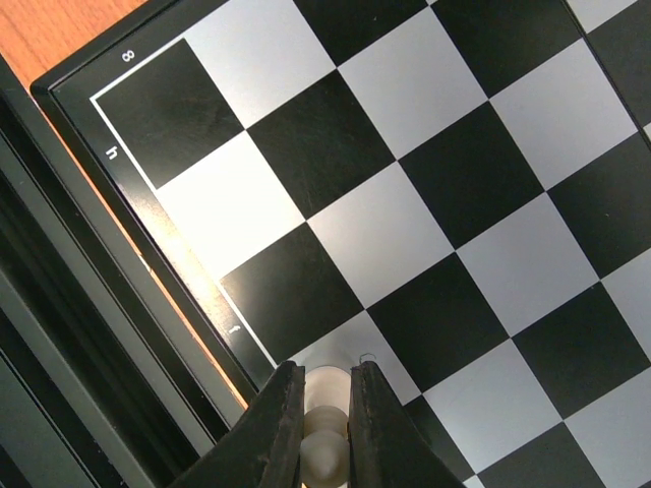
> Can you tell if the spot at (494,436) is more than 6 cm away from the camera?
Yes
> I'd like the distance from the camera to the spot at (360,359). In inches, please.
4.7 in
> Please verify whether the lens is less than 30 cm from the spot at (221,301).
Yes
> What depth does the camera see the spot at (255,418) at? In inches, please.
2.4 in
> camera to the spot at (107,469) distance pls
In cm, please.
14.3 cm
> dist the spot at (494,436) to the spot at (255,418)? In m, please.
0.092 m
